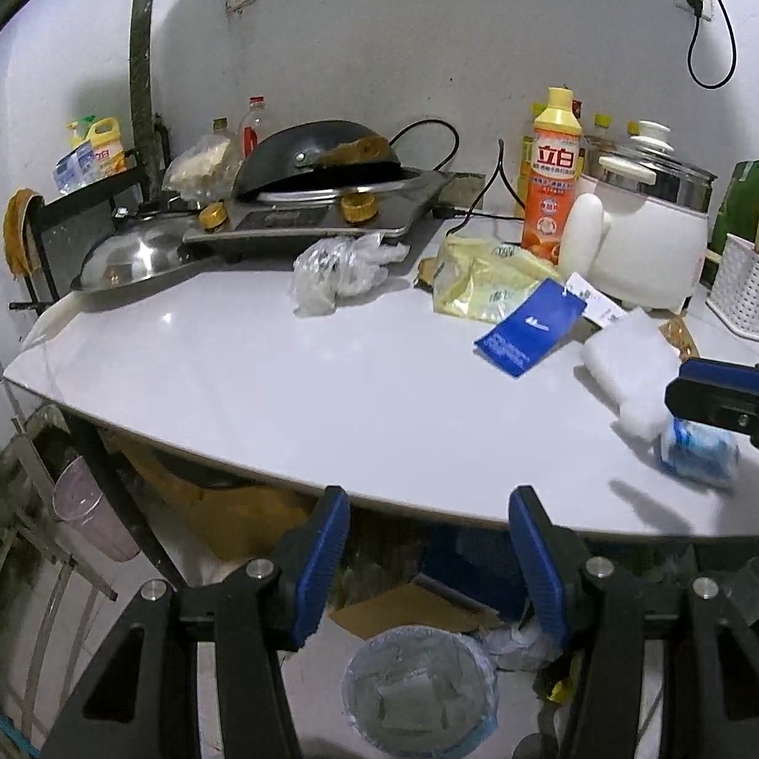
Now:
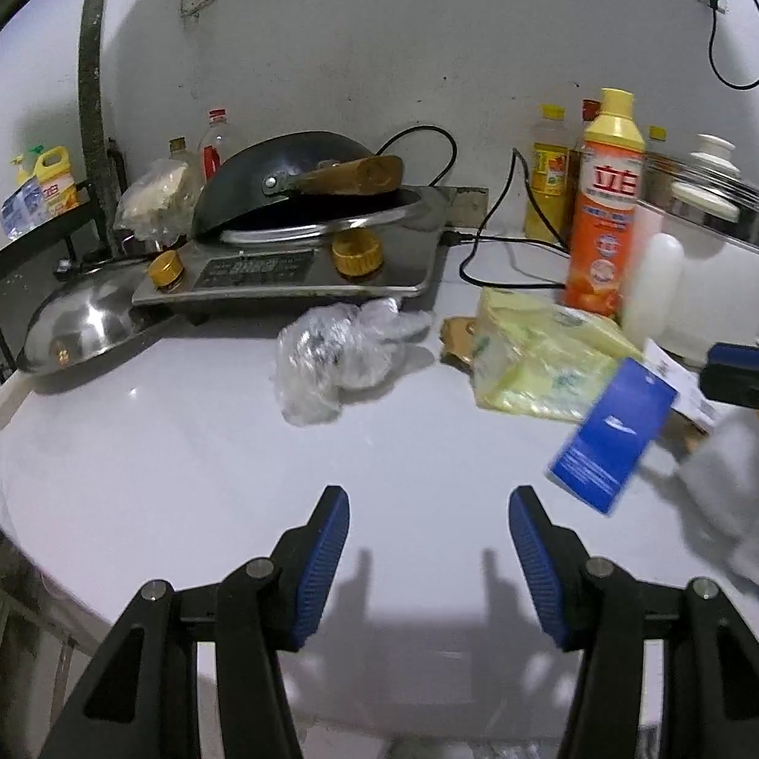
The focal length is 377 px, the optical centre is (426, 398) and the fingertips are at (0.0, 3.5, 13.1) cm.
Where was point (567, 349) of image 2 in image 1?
[504, 274]
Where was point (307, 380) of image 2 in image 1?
[312, 280]
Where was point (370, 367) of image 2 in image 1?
[358, 278]
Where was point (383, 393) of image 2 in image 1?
[367, 301]
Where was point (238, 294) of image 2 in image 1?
[269, 233]
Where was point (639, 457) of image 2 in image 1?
[552, 348]
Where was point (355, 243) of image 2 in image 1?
[358, 200]
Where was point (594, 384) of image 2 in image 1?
[521, 297]
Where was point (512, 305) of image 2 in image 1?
[463, 242]
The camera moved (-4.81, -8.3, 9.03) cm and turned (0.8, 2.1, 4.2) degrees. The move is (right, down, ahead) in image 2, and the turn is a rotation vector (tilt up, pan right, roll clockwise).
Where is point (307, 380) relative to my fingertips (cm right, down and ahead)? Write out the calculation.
In image 1: (312, 280)
Lens distortion: too large to triangulate
Estimated depth ≈ 22.8 cm
Right of the camera ≈ -7.5 cm
Down from the camera ≈ -1.1 cm
Offset = (right, down, depth) − fingertips = (-7.5, -1.1, 22.8) − (0.0, 3.5, 13.1) = (-7.5, -4.6, 9.7) cm
Between the fingers? no
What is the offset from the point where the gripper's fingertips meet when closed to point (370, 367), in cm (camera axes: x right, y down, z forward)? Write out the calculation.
In image 1: (358, 278)
Lens distortion: too large to triangulate
Estimated depth ≈ 25.2 cm
Right of the camera = (x − centre x) × depth / focal length = (370 − 426) × 25.2 / 377 = -3.7 cm
Down from the camera = (y − centre y) × depth / focal length = (367 − 398) × 25.2 / 377 = -2.1 cm
Offset = (right, down, depth) − fingertips = (-3.7, -2.1, 25.2) − (0.0, 3.5, 13.1) = (-3.7, -5.6, 12.1) cm
Between the fingers? no
